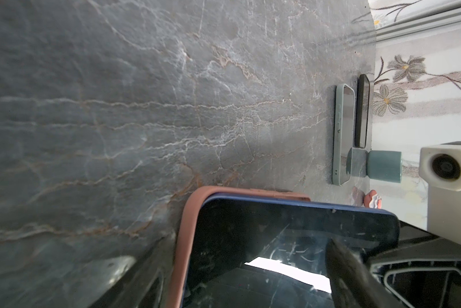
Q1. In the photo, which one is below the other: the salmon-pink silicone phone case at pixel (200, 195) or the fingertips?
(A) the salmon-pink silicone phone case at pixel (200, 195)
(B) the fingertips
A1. B

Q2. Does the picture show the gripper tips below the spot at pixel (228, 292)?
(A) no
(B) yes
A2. A

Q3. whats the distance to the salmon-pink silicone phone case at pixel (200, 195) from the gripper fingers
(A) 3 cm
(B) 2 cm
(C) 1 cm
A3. A

